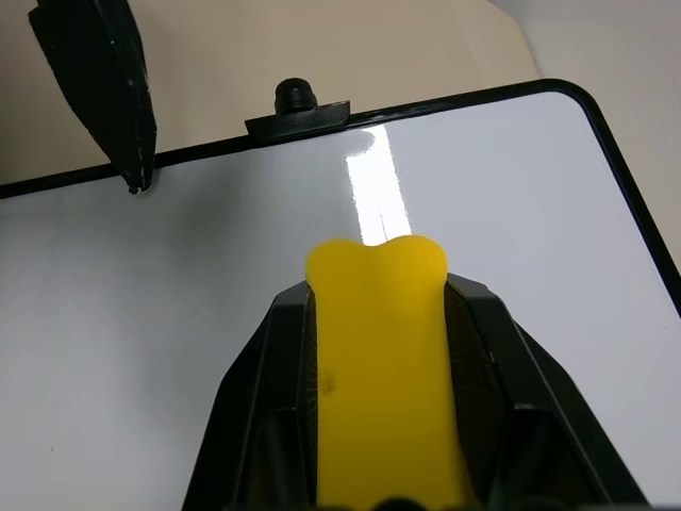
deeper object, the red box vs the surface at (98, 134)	Red box not found
